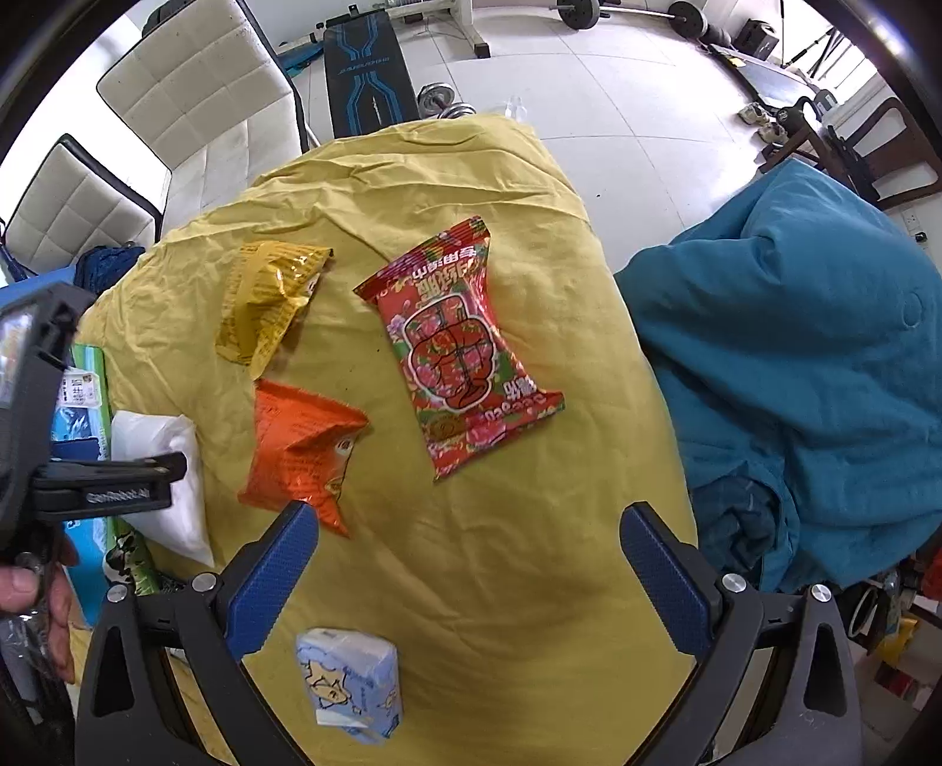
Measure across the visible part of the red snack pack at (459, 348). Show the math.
Real span ≈ 11.8 cm
Edges: (414, 247), (502, 442)
Span in the image = √((502 - 414)² + (442 - 247)²) = 214 px
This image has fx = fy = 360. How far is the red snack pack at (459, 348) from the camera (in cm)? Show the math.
Distance = focal length · real span / span in the image = 360 · 11.8 / 214 = 19.9 cm
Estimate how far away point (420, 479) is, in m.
0.203
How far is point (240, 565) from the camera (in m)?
0.076
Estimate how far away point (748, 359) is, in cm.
26.0
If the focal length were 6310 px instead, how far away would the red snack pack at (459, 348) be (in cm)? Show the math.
Distance = focal length · real span / span in the image = 6310 · 11.8 / 214 = 347.9 cm
